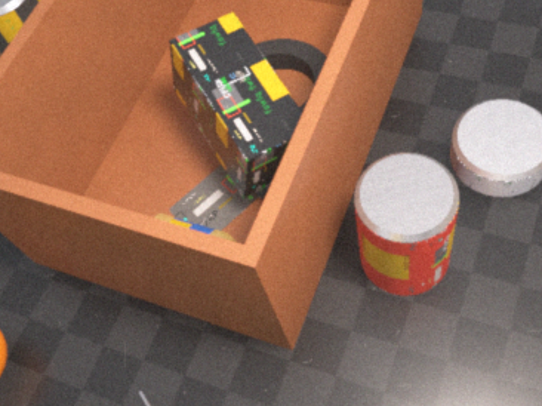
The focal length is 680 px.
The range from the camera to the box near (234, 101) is 54 centimetres.
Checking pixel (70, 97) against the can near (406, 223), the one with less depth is the can near (406, 223).
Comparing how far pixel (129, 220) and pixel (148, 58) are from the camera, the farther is pixel (148, 58).
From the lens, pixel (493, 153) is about 57 centimetres away.
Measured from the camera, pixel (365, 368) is 54 centimetres away.
